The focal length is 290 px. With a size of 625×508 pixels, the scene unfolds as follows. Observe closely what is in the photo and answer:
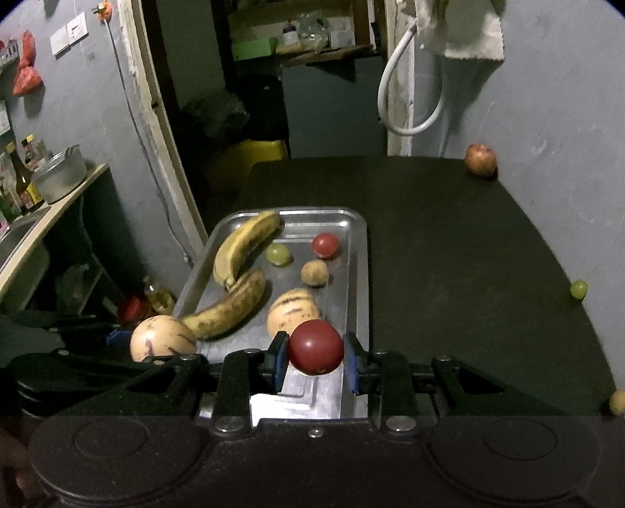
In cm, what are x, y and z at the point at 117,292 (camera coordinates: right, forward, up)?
(-87.5, 106.4, -10.8)

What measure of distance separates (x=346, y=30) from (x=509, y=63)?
1.58 m

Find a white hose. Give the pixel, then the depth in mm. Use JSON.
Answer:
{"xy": [384, 97], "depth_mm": 563}

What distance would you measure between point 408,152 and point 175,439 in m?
0.89

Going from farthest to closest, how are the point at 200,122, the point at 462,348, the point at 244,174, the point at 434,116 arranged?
the point at 244,174
the point at 200,122
the point at 434,116
the point at 462,348

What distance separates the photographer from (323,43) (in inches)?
58.43

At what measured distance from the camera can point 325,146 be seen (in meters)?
1.17

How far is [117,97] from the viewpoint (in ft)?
2.04

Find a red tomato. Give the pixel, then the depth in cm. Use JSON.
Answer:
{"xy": [316, 347], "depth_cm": 13.6}

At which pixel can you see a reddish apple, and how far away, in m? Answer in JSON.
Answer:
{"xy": [481, 160], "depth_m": 0.441}

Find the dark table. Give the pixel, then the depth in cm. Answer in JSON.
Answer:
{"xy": [449, 254], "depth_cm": 34.2}

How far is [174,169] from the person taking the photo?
0.85m

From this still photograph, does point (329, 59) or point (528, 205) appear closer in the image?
point (528, 205)

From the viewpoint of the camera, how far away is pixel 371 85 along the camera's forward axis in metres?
0.98

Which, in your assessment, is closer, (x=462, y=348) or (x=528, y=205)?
(x=462, y=348)

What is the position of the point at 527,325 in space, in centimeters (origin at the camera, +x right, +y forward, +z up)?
(23.2, 25.7, -6.3)

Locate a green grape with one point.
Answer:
(578, 289)

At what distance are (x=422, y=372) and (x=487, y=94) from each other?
60.6 centimetres

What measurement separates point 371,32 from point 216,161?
1296 millimetres

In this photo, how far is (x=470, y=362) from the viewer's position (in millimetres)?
240

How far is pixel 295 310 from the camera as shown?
239 millimetres

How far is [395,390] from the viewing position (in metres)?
0.07

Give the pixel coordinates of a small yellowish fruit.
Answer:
(618, 401)
